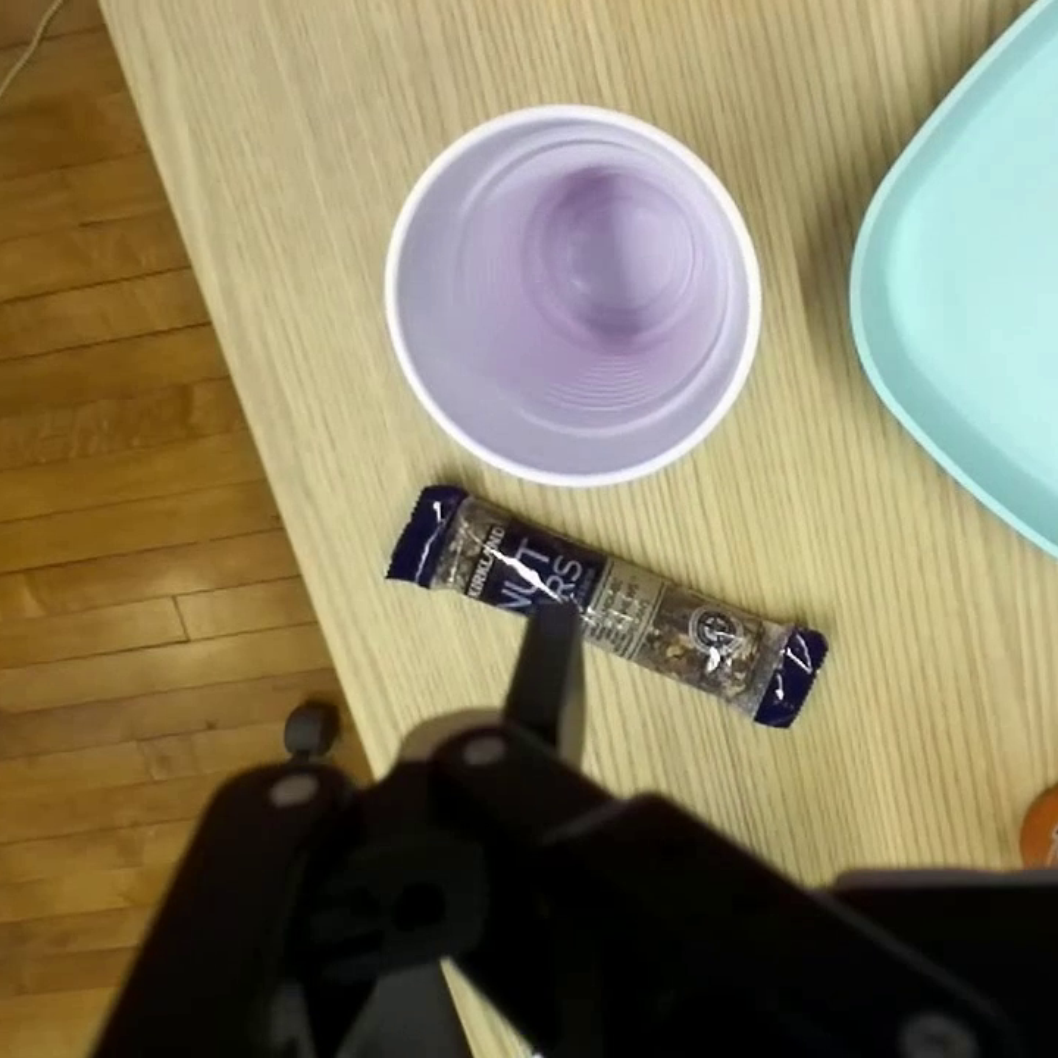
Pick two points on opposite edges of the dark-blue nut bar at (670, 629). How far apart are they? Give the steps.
Actual span ~ 16.6 cm
Endpoints: (406, 525), (813, 686)
Span in pixels = sqrt((813 - 406)**2 + (686 - 525)**2) = 438 px
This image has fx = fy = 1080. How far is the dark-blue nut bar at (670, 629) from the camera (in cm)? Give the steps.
Depth = focal length * actual span / span in pixels = 1080 * 16.6 / 438 = 40.9 cm
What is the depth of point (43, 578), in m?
1.25
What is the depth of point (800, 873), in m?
0.46
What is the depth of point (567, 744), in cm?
13.5
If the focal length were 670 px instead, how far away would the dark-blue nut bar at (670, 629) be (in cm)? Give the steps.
Depth = focal length * actual span / span in pixels = 670 * 16.6 / 438 = 25.4 cm
